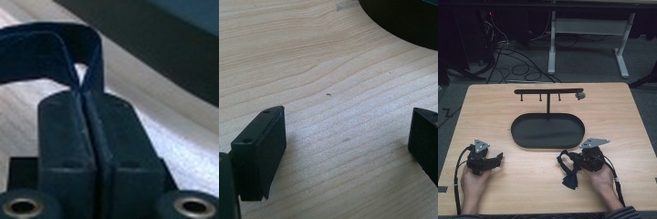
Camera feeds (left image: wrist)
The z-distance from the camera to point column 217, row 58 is 13 cm.
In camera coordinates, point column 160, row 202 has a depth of 8 cm.
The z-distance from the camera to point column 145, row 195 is 8 cm.
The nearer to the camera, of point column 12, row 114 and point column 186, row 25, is point column 186, row 25.
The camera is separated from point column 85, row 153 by 8 cm.
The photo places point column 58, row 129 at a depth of 9 cm.
